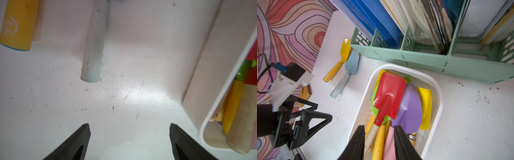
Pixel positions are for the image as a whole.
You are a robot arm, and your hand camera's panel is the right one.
**How far away does the pale blue shovel at (352,63) sit from the point where this was shot, in millimetres?**
364 mm

**How far away does the yellow shovel at (344,51) sit from the point where this was shot, in millimetres?**
390 mm

**How far away does the file holder at (423,59) sit from the point where this was shot, in millimetres?**
178 mm

**What planar move lines the claw up with the file holder at (423,59), no forward motion, in millimetres?**
right 83 mm / up 42 mm

**Does the pale blue shovel at (352,63) lie left or right of the jaws?**
left

**how much left or right till im lined up with the yellow shovel at (344,51)
(in millimetres)**
left 160 mm

